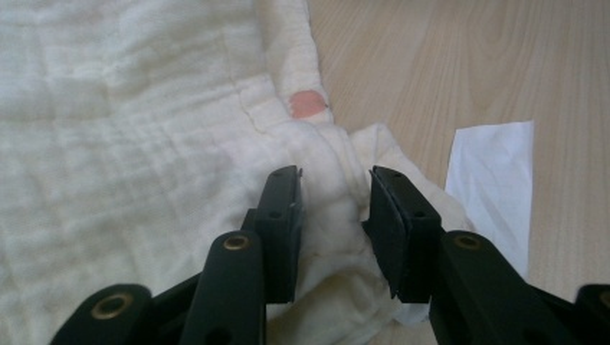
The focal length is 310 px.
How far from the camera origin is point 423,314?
8.6cm

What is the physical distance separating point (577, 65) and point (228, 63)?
185mm

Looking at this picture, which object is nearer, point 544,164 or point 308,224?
point 308,224

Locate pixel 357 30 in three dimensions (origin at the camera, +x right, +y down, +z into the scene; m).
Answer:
(0.028, -0.076, 0.165)

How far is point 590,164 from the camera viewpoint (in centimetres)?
13.9

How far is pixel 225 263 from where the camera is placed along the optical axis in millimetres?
62

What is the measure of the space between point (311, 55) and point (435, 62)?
0.07 metres

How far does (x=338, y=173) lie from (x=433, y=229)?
0.03m

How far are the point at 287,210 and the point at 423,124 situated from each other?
0.09 meters

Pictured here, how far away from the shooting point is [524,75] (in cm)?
16.2

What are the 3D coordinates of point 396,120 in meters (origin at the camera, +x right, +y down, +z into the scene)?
(0.041, -0.024, 0.141)

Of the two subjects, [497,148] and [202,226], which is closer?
[202,226]

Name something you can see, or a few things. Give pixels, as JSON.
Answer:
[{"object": "cloth", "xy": [144, 130]}]

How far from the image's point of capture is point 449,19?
177 millimetres

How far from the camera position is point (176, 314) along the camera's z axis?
0.06 m

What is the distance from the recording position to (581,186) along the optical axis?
0.438 ft

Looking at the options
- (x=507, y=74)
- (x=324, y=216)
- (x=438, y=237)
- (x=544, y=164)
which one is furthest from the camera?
(x=507, y=74)

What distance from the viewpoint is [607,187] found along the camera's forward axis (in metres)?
0.13
